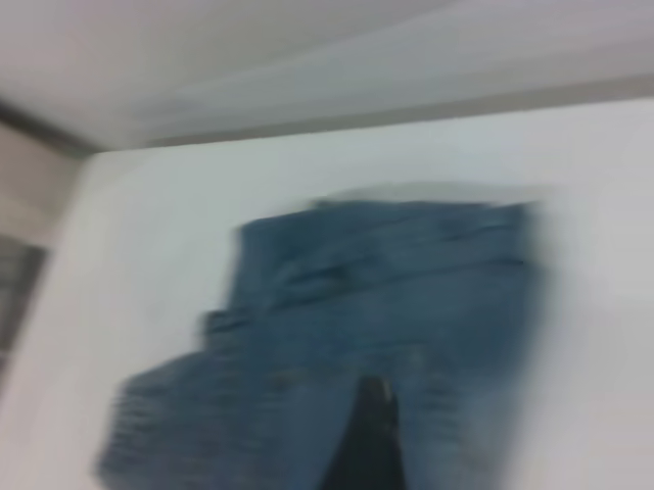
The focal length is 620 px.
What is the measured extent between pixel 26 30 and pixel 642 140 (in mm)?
504

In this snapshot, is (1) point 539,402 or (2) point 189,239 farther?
(2) point 189,239

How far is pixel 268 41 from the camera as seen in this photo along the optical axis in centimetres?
46.2

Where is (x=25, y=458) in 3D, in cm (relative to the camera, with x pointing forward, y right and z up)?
(70.6, -33.4, -23.5)

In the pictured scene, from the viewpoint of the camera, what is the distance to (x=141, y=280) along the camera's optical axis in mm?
620

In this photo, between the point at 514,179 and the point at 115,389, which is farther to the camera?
the point at 115,389

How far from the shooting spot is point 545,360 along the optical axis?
1.088 ft

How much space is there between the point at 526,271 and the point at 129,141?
628 millimetres

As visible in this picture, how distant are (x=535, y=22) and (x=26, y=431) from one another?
0.680 meters

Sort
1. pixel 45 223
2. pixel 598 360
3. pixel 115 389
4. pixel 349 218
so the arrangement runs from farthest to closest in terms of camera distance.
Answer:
pixel 45 223
pixel 115 389
pixel 349 218
pixel 598 360

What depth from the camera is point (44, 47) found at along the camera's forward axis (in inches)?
23.04

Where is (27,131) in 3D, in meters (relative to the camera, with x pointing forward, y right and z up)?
(0.881, -0.413, 0.168)

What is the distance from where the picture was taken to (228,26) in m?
0.454

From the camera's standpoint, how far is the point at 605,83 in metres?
0.384

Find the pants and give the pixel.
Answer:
[378, 327]

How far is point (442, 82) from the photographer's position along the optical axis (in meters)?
0.446

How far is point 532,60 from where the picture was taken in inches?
15.37

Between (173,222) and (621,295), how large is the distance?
1.386ft
